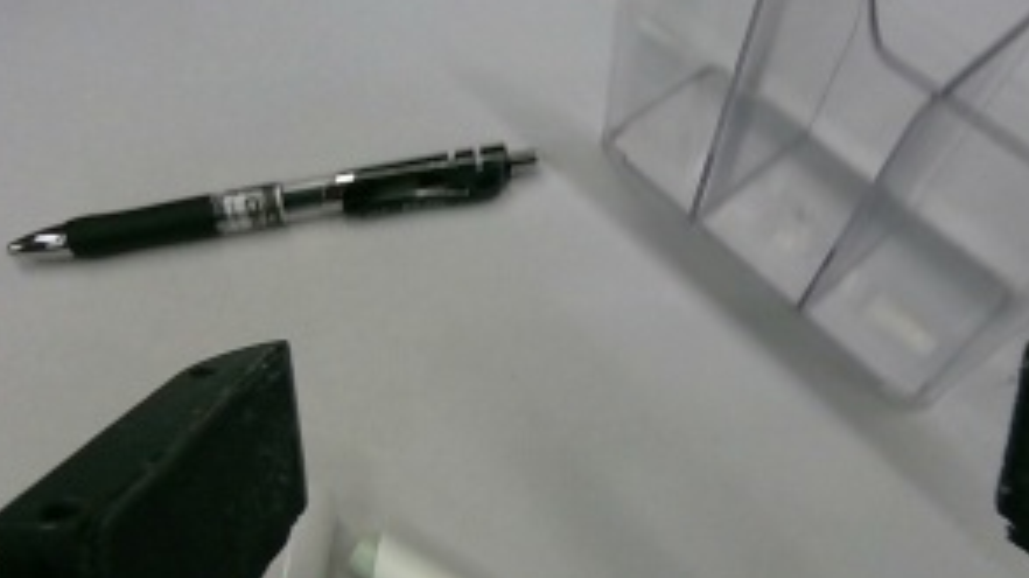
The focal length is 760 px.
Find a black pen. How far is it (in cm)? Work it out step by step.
Pixel: (453, 176)
Opposite edges: (12, 251), (530, 165)
Apparent size = √((530 - 12)² + (251 - 165)²) = 525 px
Physical size ≈ 14.5 cm
Depth = focal length × physical size / apparent size = 760 × 14.5 / 525 = 21.0 cm
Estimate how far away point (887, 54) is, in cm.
14.6
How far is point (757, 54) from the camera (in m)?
0.169
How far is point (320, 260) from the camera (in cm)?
21.6
